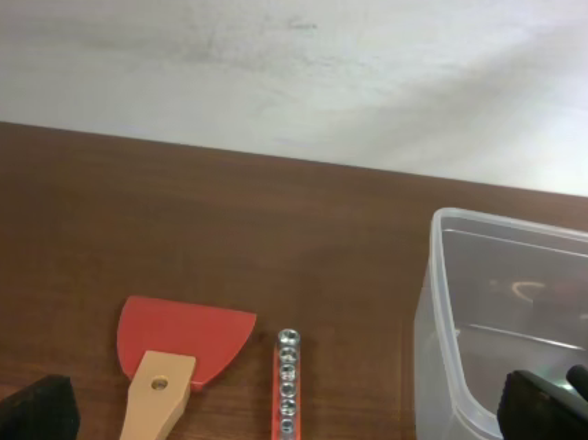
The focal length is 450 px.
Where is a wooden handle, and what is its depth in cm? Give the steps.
Position in the image: (160, 382)
Edge pixels: (126, 414), (171, 427)
Size in pixels = √((171 - 126)² + (427 - 414)²) = 47 px
True size ≈ 2.6 cm
Depth = focal length × true size / size in pixels = 450 × 2.6 / 47 = 24.9 cm
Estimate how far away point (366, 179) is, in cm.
59.5
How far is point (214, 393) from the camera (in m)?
0.289
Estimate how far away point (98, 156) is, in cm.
56.6
